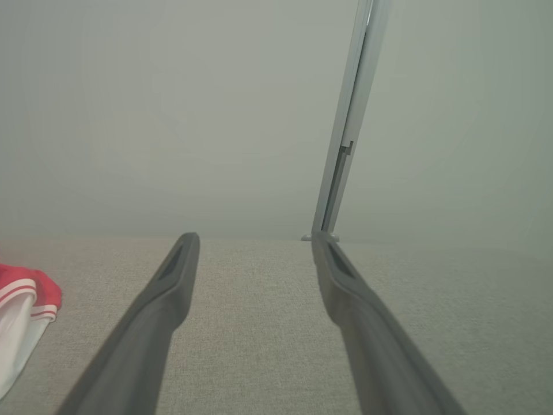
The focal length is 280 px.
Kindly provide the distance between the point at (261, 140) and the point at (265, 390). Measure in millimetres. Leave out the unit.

544

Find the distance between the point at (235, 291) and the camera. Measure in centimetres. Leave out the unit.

32.1

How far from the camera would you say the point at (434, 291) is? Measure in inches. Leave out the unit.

15.1

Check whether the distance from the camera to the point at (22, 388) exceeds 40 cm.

nope

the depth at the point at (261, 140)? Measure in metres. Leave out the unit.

0.667

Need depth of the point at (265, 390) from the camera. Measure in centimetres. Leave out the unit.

21.6

